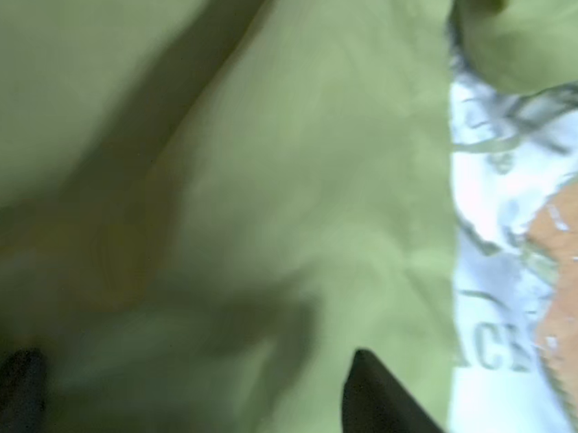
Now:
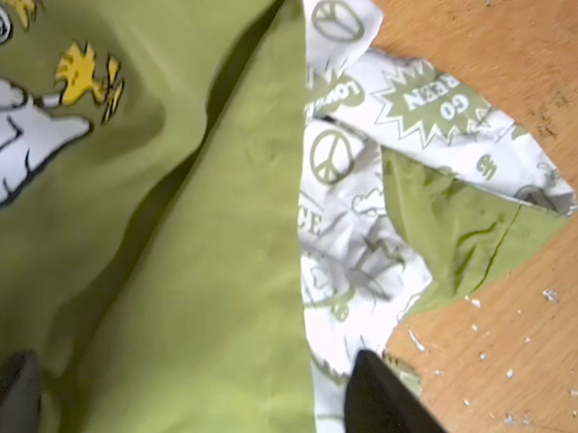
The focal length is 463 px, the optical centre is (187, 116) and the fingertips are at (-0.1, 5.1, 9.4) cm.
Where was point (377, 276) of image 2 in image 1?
[544, 125]
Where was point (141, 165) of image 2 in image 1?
out of view
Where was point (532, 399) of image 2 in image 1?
out of view
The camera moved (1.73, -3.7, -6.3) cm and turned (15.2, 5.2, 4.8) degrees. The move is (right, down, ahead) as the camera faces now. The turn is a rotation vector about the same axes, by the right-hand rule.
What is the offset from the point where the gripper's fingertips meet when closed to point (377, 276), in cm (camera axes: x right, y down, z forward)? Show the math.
Same point in image 1: (544, 125)
Lens distortion: small
Corrected for the turn = (544, 125) rotated by (-15.2, -5.2, -4.8) degrees = (496, 219)
Shift in x = 496 - 377 = 119 px
Pixels from centre = 496 - 187 = 309 px
Depth = (focal length * move right - pixels from centre * move ahead) / shift = (463 * 1.73 - 309 * (-6.3)) / 119 = (800.99 - (-1946.7)) / 119 = 2747.69 / 119 = 23.1 cm
Right of the camera ≈ 9.4 cm
Down from the camera ≈ 7.5 cm
From the fingertips = (right, down, depth) - fingertips = (9.4, 7.5, 23.1) - (-0.1, 5.1, 9.4) = (9.5, 2.4, 13.7) cm
Between the fingers? no
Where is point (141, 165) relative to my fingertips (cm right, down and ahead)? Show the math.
Same point in image 1: out of view, so can't triangulate
Depth by eye ≈ 19.6 cm
Right of the camera ≈ -2.0 cm
Down from the camera ≈ 1.9 cm
From the fingertips = (right, down, depth) - fingertips = (-2.0, 1.9, 19.6) - (-0.1, 5.1, 9.4) = (-1.9, -3.2, 10.2) cm
Between the fingers? no
